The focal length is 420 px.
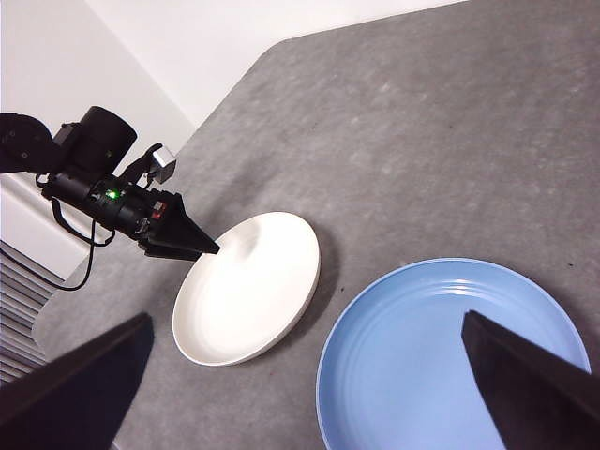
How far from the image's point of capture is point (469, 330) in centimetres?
11.7

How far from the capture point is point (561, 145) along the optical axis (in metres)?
0.41

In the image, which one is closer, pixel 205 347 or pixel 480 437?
pixel 480 437

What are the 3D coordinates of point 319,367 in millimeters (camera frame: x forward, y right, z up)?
(363, 10, -124)

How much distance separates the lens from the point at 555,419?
0.272 feet

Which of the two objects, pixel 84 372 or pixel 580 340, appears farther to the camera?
pixel 580 340

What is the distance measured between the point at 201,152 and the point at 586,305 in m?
0.68

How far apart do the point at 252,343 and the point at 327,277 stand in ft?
0.34

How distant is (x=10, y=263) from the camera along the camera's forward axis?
123.0cm

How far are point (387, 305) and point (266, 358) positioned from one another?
139 mm

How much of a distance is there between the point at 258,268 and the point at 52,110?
1.05m

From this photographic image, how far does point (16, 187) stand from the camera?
47.13 inches

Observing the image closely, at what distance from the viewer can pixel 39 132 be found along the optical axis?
40.7cm

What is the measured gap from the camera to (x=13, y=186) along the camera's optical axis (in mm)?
1193

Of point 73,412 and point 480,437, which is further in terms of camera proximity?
point 480,437

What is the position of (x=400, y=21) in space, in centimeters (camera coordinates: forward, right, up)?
(72.8, 16.0, 34.7)

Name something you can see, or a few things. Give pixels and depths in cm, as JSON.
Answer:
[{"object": "white plate", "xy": [249, 285], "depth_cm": 50.1}, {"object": "blue plate", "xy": [451, 355], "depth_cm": 33.6}]

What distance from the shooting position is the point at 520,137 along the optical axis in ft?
1.45
